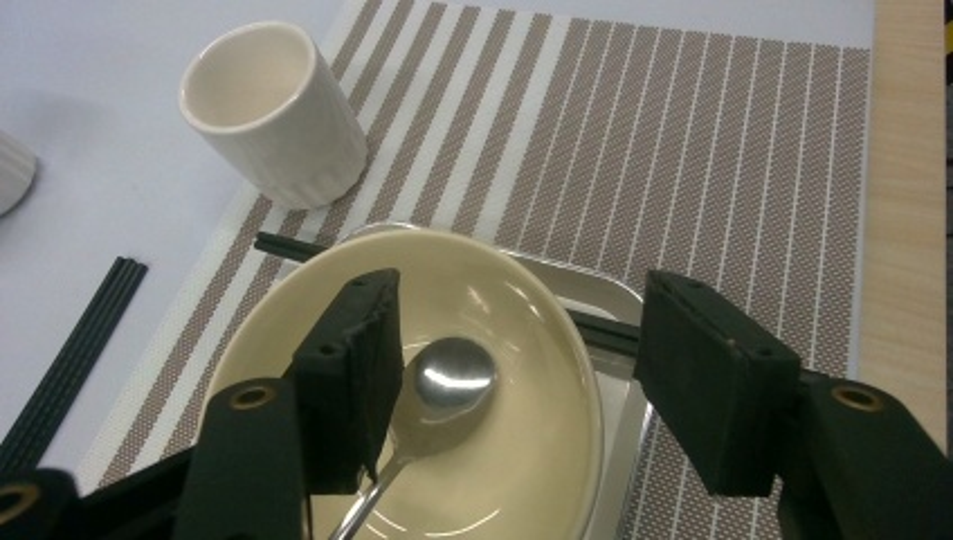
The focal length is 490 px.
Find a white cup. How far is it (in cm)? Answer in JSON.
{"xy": [273, 129], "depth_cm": 20.0}
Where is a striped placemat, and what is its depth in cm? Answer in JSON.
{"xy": [625, 149], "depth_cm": 24.4}
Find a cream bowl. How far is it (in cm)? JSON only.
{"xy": [506, 489], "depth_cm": 17.8}
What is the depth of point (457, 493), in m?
0.181
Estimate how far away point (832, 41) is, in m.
0.250
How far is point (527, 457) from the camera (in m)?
0.179
